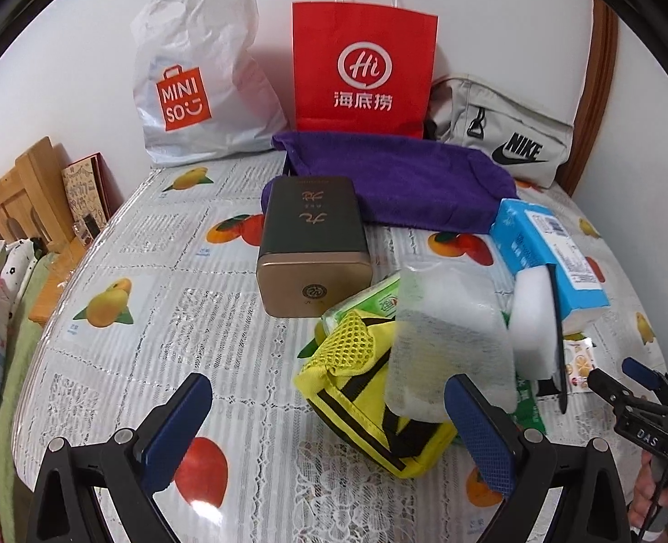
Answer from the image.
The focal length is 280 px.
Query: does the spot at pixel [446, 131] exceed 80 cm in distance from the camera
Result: no
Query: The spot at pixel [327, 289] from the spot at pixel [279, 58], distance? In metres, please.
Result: 0.502 m
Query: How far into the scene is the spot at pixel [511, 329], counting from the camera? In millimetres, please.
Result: 175 mm
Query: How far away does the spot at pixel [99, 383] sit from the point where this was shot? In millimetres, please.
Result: 163 mm
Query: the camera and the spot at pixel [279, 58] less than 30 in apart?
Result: yes
